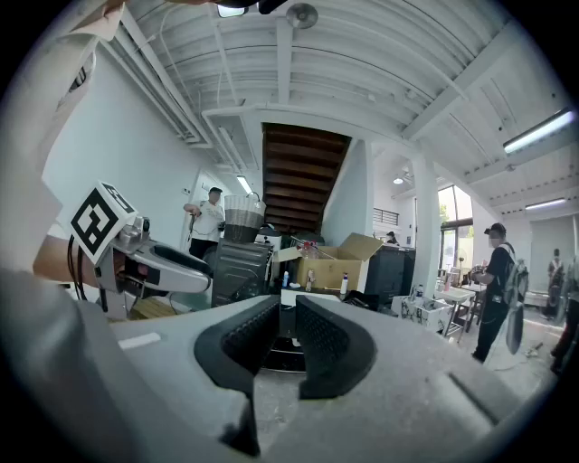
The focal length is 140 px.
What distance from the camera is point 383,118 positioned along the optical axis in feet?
4.07

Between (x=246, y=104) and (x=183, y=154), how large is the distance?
1407 mm

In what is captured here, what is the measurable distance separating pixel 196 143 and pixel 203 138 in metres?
0.20

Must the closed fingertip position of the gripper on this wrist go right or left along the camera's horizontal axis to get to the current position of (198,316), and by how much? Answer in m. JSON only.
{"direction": "left", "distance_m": 0.042}

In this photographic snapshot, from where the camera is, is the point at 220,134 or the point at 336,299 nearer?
the point at 336,299

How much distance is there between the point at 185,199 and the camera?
2.15m

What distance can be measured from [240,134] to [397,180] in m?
3.89

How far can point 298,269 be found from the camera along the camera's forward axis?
1.23 m

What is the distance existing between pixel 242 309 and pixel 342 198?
91.98 inches

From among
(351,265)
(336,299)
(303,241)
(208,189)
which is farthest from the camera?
(208,189)

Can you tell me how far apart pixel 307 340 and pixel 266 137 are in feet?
7.22

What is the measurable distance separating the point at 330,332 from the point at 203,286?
0.16 metres

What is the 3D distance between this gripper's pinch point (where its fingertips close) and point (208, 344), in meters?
0.07

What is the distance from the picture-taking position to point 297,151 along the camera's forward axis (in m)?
1.89

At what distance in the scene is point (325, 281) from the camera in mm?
1091

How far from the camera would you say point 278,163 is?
2.11 m

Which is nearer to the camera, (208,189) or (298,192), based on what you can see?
(298,192)

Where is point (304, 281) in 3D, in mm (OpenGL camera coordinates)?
(151, -441, -1088)

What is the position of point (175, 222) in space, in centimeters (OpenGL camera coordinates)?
(-192.6, 10.1, -201.3)

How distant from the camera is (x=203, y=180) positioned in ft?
8.40

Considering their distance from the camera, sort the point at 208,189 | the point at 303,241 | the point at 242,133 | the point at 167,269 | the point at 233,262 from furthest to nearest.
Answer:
the point at 208,189 → the point at 242,133 → the point at 303,241 → the point at 233,262 → the point at 167,269

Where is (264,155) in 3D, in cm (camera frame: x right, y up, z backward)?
(-33.1, 113.0, -193.6)

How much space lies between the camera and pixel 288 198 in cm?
273.2

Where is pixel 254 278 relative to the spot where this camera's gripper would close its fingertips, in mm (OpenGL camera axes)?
(-286, -407, -1107)

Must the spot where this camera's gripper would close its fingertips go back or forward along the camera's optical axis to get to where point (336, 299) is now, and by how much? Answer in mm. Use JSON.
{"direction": "forward", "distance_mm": 782}

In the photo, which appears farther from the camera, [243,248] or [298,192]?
[298,192]

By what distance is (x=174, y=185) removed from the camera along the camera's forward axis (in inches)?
70.98
